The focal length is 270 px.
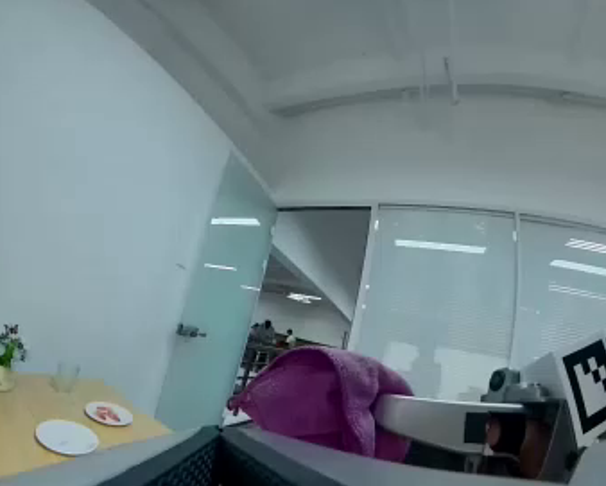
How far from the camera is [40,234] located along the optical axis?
0.83m

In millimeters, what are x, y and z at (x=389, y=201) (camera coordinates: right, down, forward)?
(737, -354, 2397)

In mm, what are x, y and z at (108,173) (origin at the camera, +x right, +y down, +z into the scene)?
(-962, -408, 1163)

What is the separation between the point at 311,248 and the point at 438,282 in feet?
6.21

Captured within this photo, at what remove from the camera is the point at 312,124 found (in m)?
3.00

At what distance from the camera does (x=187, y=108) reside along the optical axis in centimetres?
167.8

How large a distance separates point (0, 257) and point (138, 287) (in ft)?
2.47

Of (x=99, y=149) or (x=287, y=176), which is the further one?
(x=287, y=176)

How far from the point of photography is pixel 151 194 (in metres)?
1.43

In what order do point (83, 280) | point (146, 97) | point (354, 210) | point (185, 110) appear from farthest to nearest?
point (354, 210), point (185, 110), point (146, 97), point (83, 280)

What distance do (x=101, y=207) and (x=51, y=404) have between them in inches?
39.31

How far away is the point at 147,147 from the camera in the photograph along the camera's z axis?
1.39 m

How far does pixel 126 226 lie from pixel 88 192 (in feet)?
0.91

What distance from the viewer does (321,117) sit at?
3.01 metres

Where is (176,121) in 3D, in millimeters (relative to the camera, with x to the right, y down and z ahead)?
(-761, -822, 1591)

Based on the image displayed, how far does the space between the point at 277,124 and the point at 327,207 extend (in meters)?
1.23

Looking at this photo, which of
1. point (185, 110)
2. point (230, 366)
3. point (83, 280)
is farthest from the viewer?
point (230, 366)

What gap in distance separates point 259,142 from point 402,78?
1.51 m

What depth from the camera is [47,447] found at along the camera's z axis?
0.925 feet

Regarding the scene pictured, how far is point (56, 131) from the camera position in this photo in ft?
2.94

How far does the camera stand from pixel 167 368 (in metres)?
1.44

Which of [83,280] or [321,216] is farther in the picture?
[321,216]

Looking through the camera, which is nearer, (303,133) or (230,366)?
(230,366)
